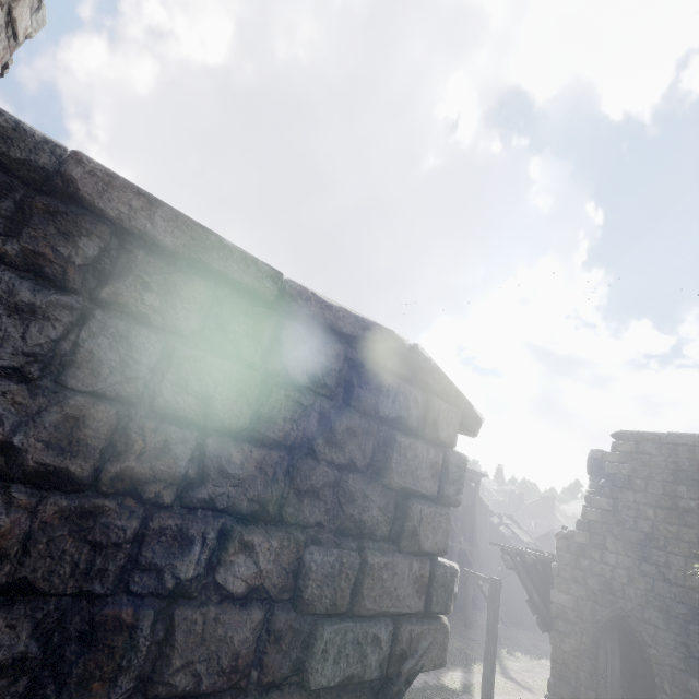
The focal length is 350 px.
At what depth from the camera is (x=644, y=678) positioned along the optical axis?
44.5ft

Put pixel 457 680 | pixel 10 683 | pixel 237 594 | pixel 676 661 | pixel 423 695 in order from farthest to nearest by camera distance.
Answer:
pixel 457 680 > pixel 423 695 > pixel 676 661 > pixel 237 594 > pixel 10 683

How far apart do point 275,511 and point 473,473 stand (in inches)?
1142

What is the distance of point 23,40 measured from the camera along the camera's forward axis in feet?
18.3

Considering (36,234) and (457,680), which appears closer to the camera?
(36,234)

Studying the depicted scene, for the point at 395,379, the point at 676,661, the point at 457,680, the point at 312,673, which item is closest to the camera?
the point at 312,673

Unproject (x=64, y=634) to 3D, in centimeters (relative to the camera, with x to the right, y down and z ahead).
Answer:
(-122, 122, 150)

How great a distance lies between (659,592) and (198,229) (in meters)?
15.4

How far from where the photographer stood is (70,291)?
1663 millimetres

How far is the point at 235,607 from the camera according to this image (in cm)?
192

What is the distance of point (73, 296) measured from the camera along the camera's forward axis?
1668 millimetres

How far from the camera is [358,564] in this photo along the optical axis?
2.35 m

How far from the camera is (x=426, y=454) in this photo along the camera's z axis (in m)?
2.93

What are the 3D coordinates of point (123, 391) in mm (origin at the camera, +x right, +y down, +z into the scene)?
(-1122, 209, 1739)

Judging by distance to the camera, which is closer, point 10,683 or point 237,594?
point 10,683

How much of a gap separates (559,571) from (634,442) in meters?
5.25

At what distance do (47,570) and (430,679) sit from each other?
1892 centimetres

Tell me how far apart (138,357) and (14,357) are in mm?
461

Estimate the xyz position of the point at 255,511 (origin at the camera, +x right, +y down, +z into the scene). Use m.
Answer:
(-0.55, 0.95, 2.05)

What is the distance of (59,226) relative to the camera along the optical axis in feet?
5.48

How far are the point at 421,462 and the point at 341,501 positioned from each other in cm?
80

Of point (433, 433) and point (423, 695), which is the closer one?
point (433, 433)

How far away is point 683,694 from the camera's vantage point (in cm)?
944
